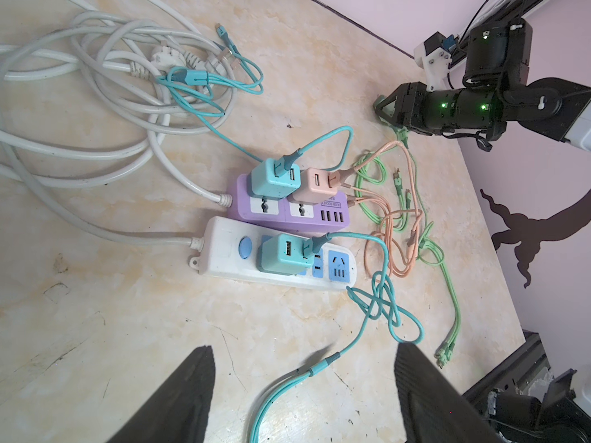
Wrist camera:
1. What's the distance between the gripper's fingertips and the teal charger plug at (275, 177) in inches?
about 7.4 inches
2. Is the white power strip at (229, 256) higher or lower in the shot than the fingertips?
higher
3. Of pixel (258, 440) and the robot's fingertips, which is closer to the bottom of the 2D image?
pixel (258, 440)
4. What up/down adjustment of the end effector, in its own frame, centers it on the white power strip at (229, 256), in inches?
2.8 inches down
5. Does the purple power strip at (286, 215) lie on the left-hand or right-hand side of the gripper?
left
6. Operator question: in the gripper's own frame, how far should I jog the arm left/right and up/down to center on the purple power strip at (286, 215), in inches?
0.6 inches left and 2.5 inches down
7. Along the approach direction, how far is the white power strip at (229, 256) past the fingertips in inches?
about 6.0 inches
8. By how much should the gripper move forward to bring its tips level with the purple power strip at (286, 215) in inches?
about 8.4 inches
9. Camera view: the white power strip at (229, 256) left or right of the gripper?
left
